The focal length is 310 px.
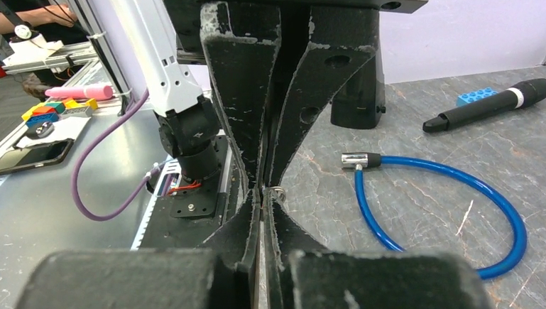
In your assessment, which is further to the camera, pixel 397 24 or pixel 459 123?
pixel 397 24

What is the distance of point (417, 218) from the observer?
40.9 centimetres

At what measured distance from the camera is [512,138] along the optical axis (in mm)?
501

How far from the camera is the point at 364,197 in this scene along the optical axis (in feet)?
1.43

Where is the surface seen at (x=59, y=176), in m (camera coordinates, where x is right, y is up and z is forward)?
(-0.416, -0.043, 0.584)

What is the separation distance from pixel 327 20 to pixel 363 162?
1.372 ft

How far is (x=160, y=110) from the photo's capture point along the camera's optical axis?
1.329ft

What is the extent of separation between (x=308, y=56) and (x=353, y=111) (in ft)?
1.64

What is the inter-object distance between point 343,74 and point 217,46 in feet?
0.14

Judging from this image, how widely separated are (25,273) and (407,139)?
0.62 metres

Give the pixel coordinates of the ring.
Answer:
[276, 194]

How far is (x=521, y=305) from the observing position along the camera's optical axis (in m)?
0.31

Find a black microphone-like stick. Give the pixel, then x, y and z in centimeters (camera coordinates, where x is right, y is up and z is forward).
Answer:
(488, 105), at (36.8, 8.4, 52.9)

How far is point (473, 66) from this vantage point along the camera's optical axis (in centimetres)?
73.5

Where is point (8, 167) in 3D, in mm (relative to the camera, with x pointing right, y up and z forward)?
(-540, -26, 607)

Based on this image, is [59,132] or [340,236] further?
[59,132]

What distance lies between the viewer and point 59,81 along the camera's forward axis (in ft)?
4.02

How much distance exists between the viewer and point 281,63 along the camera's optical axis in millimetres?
104

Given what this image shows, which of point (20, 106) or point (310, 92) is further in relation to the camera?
point (20, 106)
